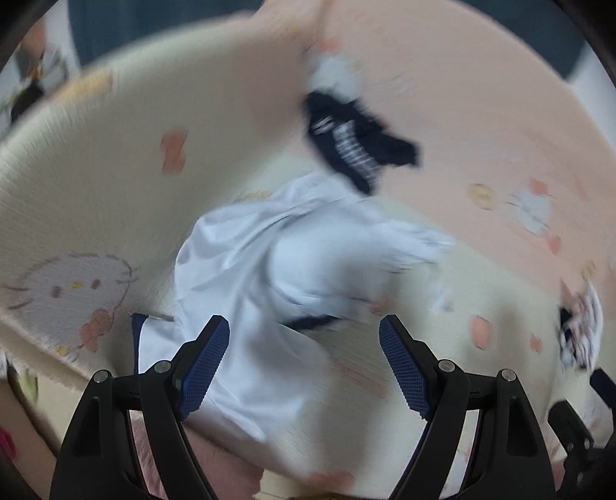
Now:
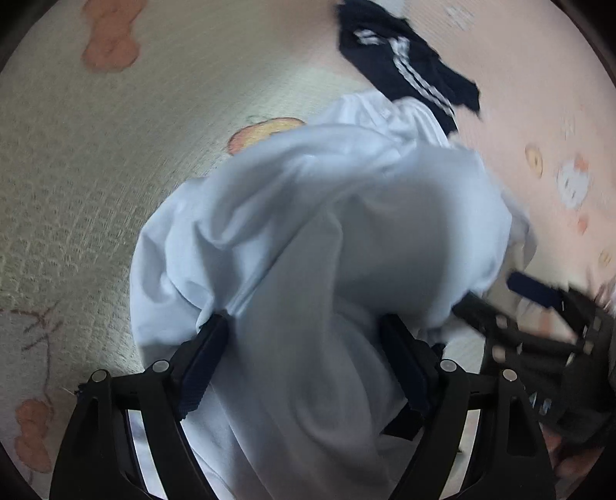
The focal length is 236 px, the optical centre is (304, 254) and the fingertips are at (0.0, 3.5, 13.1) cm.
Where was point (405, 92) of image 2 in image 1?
[340, 168]
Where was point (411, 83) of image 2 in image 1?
[345, 160]
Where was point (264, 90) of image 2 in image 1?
[251, 175]
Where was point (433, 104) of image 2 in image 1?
[357, 174]
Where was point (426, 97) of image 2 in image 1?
[354, 169]
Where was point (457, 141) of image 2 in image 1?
[375, 198]
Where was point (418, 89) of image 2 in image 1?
[350, 163]
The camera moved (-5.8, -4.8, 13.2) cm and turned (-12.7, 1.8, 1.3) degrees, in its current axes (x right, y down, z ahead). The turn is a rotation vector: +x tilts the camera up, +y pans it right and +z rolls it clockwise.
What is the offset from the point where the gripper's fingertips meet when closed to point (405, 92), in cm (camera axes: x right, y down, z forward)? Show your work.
Match in image 1: (340, 168)
Lens distortion: too large to triangulate
Depth by eye ~ 19.0 cm
Right of the camera ~ 10.8 cm
Down from the camera ~ -17.3 cm
Offset = (right, down, depth) - fingertips = (10.8, -17.3, 19.0) - (0.0, 3.5, 13.1) = (10.8, -20.8, 5.9) cm
Between the fingers? no
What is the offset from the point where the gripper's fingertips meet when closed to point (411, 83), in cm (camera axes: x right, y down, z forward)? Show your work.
Match in image 1: (345, 160)
Lens distortion: too large to triangulate
Depth by eye ~ 18.8 cm
Right of the camera ~ 11.8 cm
Down from the camera ~ -18.8 cm
Offset = (right, down, depth) - fingertips = (11.8, -18.8, 18.8) - (0.0, 3.5, 13.1) = (11.8, -22.3, 5.7) cm
Between the fingers? no
